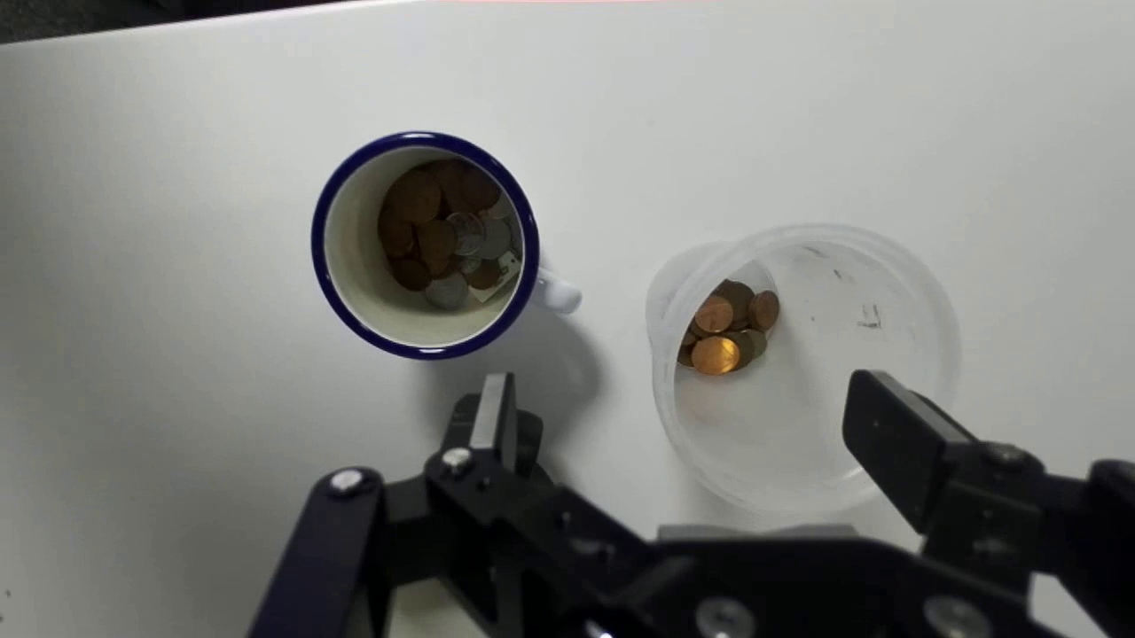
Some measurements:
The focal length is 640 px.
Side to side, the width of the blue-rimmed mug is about 9 cm.
